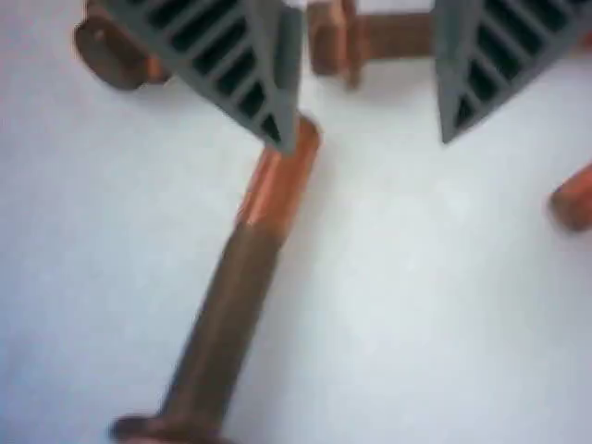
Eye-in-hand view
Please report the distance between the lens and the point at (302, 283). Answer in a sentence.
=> The camera sees the point at (302, 283) at a depth of 0.189m.
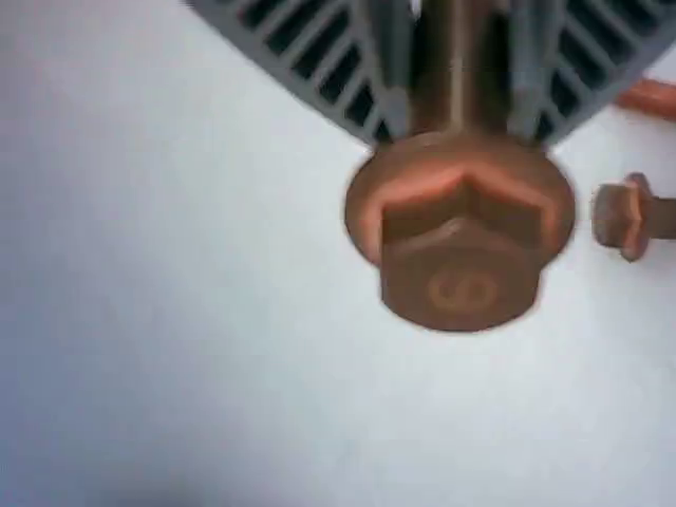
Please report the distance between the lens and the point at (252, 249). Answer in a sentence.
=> The camera sees the point at (252, 249) at a depth of 0.246m.
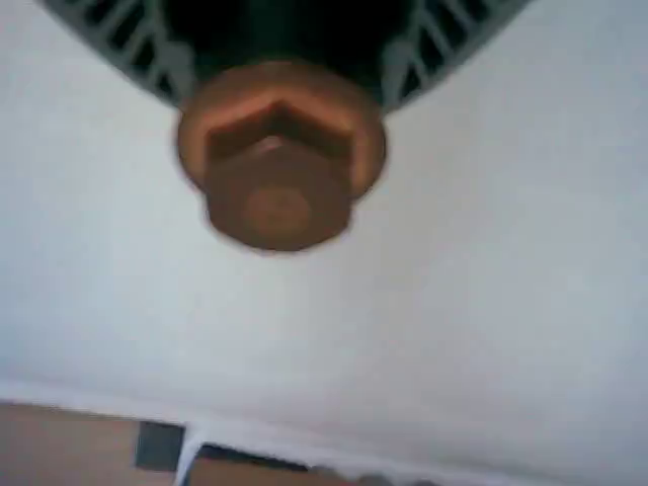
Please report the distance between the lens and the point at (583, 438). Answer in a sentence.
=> The camera sees the point at (583, 438) at a depth of 0.231m.
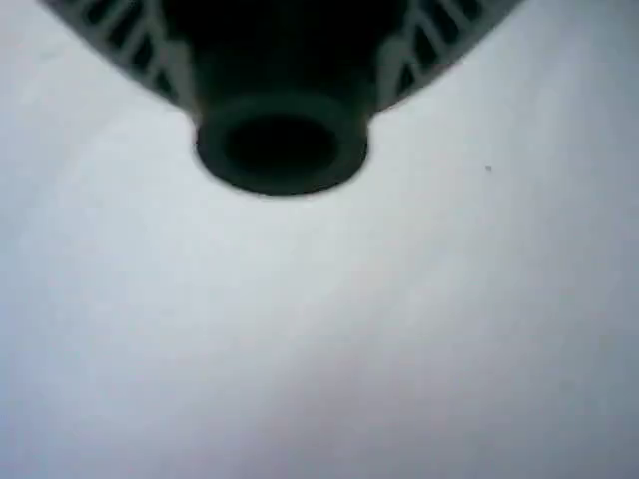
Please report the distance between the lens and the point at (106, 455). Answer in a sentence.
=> The camera sees the point at (106, 455) at a depth of 0.226m.
